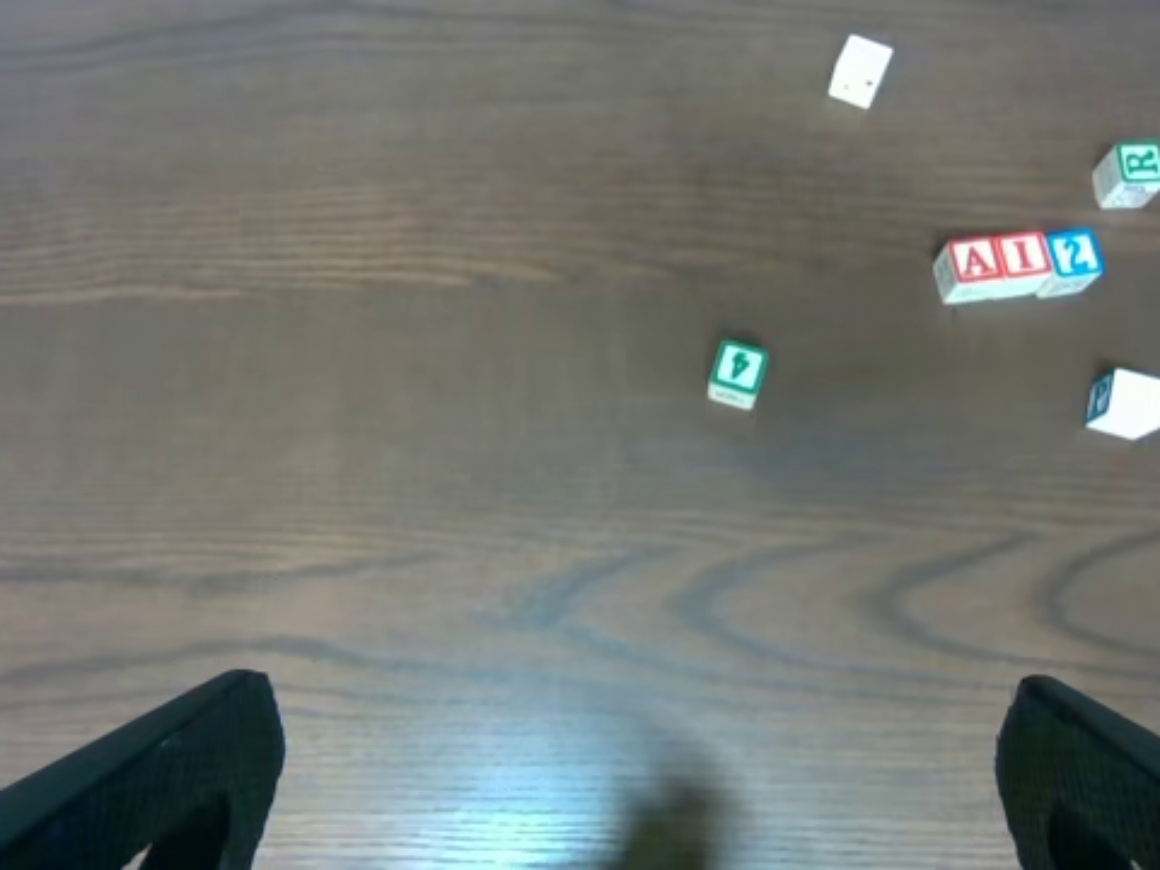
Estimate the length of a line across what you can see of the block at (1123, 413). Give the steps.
Physical size ≈ 3.8 cm
Edges: (1118, 437), (1134, 373)
Apparent size = √((1134 − 1118)² + (437 − 373)²) = 66 px
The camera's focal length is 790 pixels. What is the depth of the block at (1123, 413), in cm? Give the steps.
Depth = focal length × physical size / apparent size = 790 × 3.8 / 66 = 45.5 cm
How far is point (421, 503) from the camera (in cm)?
49.2
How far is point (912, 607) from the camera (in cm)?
46.0
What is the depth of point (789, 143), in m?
0.55
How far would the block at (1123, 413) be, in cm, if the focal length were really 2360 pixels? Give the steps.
Depth = focal length × physical size / apparent size = 2360 × 3.8 / 66 = 135.9 cm
